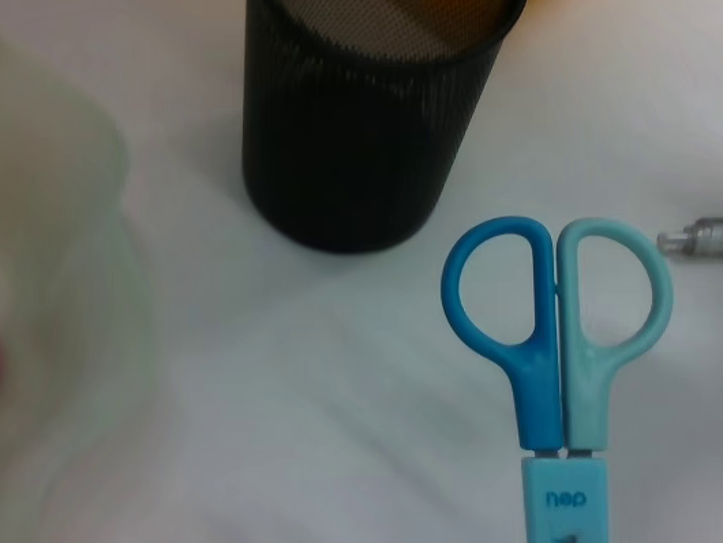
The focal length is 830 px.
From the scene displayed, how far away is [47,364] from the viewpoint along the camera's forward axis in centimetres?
26.4

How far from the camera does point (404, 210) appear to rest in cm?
29.2

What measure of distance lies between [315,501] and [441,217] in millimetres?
120

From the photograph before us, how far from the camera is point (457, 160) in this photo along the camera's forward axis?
1.104 ft

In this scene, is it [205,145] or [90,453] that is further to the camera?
[205,145]

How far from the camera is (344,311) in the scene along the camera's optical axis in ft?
0.977

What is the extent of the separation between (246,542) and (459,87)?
151mm

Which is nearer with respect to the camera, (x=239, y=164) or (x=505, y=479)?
(x=505, y=479)

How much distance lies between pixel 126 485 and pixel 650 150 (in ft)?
0.808

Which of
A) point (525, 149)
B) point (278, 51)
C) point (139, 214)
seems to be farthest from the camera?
point (525, 149)

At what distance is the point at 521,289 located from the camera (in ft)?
1.024

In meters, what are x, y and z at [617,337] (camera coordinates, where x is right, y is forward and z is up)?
(0.095, 0.308, -0.025)

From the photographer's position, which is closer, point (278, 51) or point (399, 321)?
point (278, 51)

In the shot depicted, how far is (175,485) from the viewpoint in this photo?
26.2cm

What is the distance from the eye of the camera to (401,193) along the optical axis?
0.279 metres

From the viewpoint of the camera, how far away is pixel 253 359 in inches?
11.20

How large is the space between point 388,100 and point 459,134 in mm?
46

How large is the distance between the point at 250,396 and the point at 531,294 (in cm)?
11.2

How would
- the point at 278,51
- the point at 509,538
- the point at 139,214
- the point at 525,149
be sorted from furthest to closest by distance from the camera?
the point at 525,149 → the point at 139,214 → the point at 509,538 → the point at 278,51

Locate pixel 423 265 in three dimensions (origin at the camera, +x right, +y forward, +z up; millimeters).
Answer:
(23, 311, 2)

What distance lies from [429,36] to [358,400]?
0.133m

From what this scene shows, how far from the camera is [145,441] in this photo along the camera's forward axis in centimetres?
26.7

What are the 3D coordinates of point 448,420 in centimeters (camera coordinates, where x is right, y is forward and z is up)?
(3.0, 28.3, -5.1)
